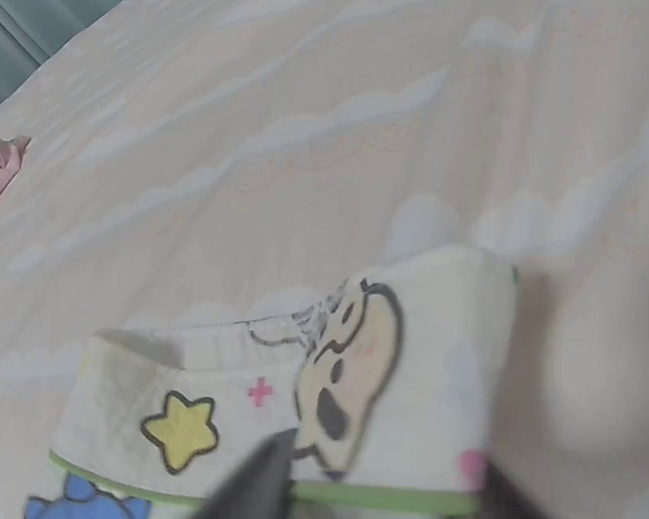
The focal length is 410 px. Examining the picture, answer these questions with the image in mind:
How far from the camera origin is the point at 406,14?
16.7 centimetres

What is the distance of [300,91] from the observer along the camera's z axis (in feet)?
0.583

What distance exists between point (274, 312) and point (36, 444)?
4.85 inches

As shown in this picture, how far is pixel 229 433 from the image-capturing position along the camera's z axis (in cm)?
10.1

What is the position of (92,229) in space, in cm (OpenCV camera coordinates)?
(-12.8, -1.4, 21.4)

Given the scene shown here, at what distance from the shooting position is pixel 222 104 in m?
0.211

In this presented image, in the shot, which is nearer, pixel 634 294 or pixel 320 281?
pixel 634 294

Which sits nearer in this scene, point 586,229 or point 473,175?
point 586,229

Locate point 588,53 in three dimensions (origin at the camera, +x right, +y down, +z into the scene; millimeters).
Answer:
(79, -60, 101)

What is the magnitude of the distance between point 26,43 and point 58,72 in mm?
736

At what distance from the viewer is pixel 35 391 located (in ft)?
0.543

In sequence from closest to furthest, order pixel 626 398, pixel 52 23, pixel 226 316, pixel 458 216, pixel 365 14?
pixel 626 398 < pixel 458 216 < pixel 226 316 < pixel 365 14 < pixel 52 23

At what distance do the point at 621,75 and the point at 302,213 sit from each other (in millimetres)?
105

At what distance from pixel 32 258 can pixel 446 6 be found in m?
0.282

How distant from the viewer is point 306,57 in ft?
0.629

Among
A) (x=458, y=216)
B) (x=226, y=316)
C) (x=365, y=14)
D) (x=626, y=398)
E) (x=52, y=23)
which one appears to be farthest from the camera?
(x=52, y=23)

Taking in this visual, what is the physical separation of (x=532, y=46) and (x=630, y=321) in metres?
0.093

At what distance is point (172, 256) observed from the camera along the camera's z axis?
0.159m

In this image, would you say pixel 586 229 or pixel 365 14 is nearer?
pixel 586 229

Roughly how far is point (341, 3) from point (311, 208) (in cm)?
14.5

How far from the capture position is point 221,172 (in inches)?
6.85

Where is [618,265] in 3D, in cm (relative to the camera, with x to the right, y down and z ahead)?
(6.3, 0.2, 7.7)

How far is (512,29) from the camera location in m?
0.124
